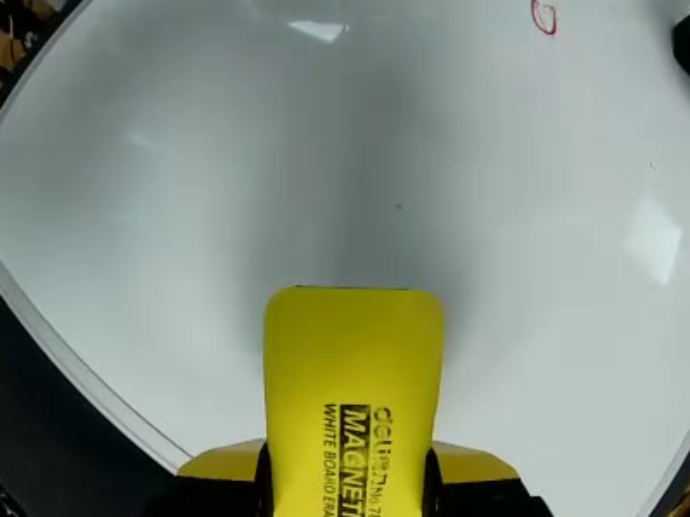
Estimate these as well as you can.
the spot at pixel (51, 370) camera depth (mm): 157
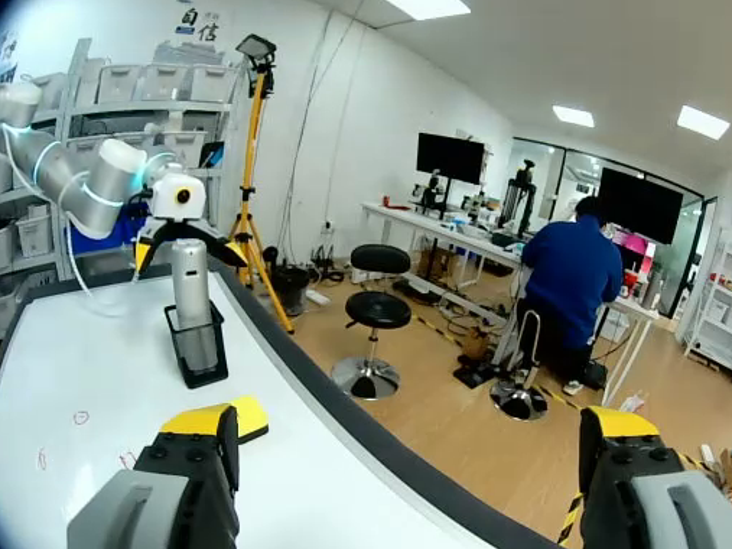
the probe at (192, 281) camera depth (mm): 340
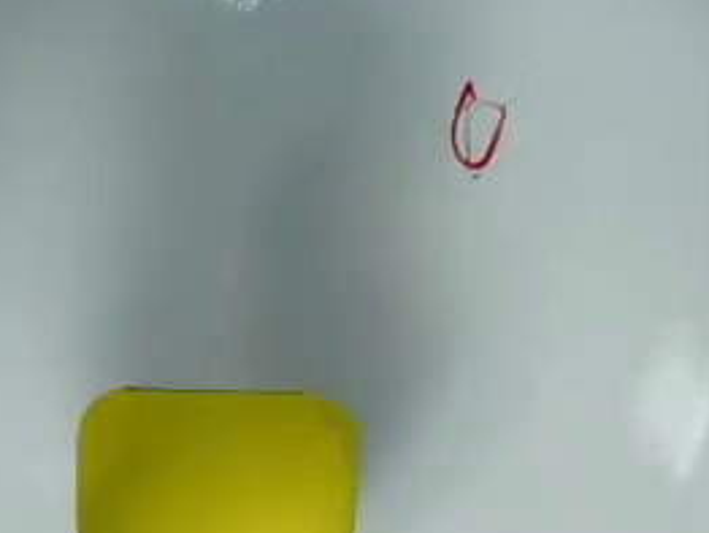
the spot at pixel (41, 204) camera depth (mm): 160
